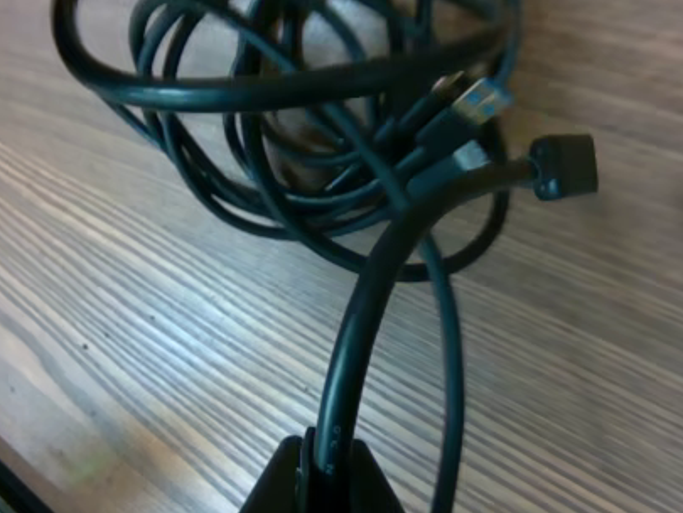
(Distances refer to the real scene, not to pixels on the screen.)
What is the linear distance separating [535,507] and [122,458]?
0.240 m

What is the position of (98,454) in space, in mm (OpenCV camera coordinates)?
(-153, 125, 336)

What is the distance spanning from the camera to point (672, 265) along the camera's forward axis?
176 mm

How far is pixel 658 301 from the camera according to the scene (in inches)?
7.04

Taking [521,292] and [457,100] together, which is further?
[521,292]

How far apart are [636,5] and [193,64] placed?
0.188 meters

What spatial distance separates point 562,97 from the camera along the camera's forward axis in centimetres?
18.6

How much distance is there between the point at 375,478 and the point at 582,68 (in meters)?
0.160

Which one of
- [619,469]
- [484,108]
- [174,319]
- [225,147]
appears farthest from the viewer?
[174,319]

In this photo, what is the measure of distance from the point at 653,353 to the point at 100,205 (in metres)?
0.279

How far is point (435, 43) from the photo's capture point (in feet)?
0.650

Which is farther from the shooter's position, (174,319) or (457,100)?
(174,319)

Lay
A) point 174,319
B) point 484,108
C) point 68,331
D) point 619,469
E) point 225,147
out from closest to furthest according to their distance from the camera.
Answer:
point 484,108
point 619,469
point 225,147
point 174,319
point 68,331

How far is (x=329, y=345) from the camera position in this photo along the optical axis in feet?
0.795

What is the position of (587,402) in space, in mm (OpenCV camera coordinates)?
(86, 51, 193)

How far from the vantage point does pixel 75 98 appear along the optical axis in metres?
0.309

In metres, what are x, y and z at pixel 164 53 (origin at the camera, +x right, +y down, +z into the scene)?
(-0.086, -0.099, 0.264)

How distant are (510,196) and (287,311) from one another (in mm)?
112

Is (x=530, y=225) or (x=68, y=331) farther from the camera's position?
(x=68, y=331)

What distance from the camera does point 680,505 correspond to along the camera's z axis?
0.596 feet

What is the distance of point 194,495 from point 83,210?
17.5 centimetres

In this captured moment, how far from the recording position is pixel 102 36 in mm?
292

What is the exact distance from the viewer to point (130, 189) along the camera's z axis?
0.966 feet
